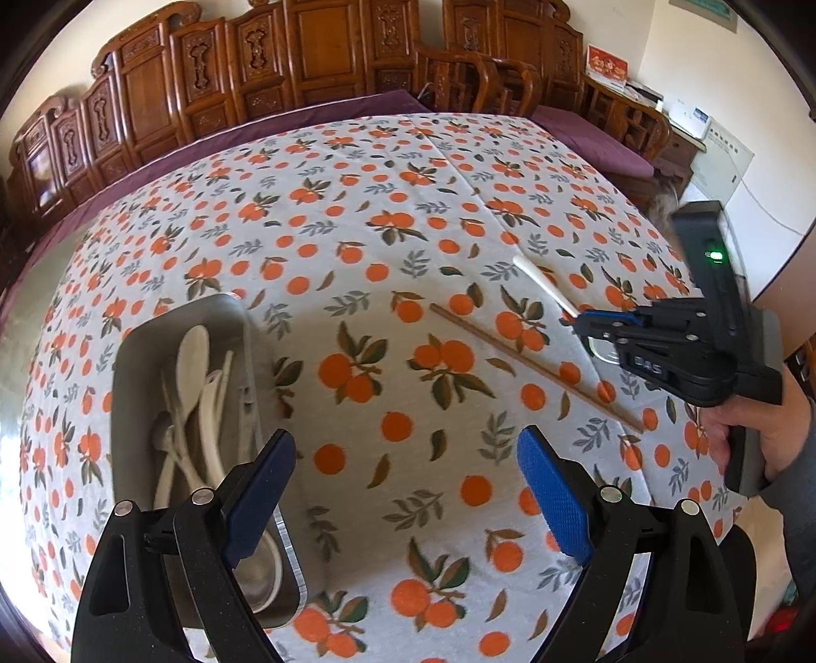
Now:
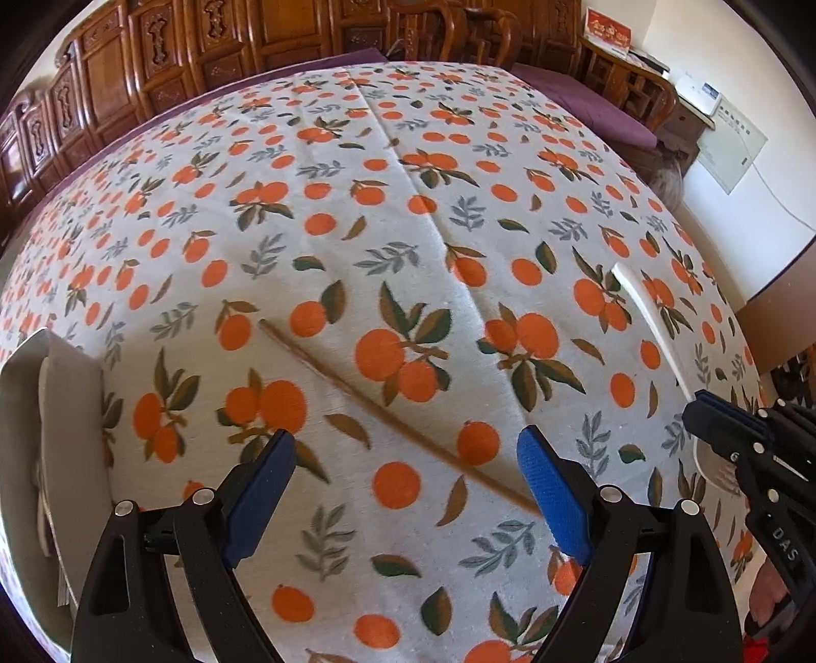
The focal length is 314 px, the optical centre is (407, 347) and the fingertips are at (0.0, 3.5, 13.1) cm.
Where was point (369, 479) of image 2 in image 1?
[518, 394]
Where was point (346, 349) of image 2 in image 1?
[490, 322]
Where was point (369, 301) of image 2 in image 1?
[496, 296]
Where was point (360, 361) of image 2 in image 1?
[500, 329]
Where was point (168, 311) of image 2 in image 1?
[340, 296]
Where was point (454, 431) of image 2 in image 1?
[557, 366]
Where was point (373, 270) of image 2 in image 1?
[493, 278]
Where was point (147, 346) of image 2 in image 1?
[323, 320]
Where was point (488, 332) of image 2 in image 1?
[564, 314]
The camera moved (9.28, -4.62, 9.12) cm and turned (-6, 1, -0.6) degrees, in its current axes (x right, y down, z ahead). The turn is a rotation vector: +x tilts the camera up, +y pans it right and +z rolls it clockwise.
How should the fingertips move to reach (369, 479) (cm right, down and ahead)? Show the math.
Same point in image 1: (518, 394)
Lens distortion: too large to triangulate
Estimated depth ≈ 12.9 cm
Right of the camera ≈ -1.7 cm
Down from the camera ≈ 5.8 cm
Offset = (right, down, depth) - fingertips = (-1.7, 5.8, 12.9) - (0.0, 3.5, 13.1) = (-1.7, 2.3, -0.2) cm
Between the fingers? no
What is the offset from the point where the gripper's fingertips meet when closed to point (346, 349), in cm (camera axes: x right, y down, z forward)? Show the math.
Same point in image 1: (490, 322)
Lens distortion: small
Corrected for the turn = (490, 322) rotated by (6, -1, 0.6) degrees = (486, 290)
Shift in x = 486 - 346 = 140 px
Pixels from centre = 486 - 407 = 79 px
Depth = (focal length × move right - pixels from centre × move ahead) / shift = (314 × 9.28 - 79 × 9.12) / 140 = (2913.92 - 720.48) / 140 = 2193.44 / 140 = 15.7 cm
Right of the camera = (x - centre x) × depth / focal length = (346 - 407) × 15.7 / 314 = -3.0 cm
Down from the camera = (y - centre y) × depth / focal length = (349 - 347) × 15.7 / 314 = 0.1 cm
Offset = (right, down, depth) - fingertips = (-3.0, 0.1, 15.7) - (0.0, 3.5, 13.1) = (-3.0, -3.4, 2.6) cm
Between the fingers? no
